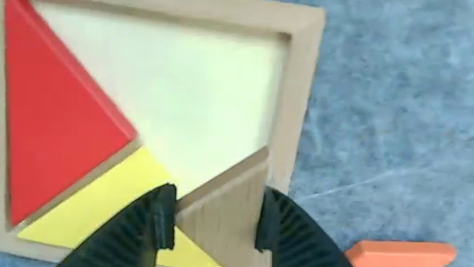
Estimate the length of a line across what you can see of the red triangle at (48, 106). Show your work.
True size ≈ 4.1 cm
Edges: (6, 107), (115, 105)
Size in the image = √((115 - 6)² + (107 - 105)²) = 109 px
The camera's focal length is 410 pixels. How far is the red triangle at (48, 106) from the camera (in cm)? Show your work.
Distance from the camera = focal length · true size / size in the image = 410 · 4.1 / 109 = 15.4 cm
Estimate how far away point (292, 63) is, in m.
0.141
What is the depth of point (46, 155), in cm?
15.7
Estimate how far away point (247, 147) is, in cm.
15.6
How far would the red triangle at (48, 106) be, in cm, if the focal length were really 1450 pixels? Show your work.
Distance from the camera = focal length · true size / size in the image = 1450 · 4.1 / 109 = 54.5 cm
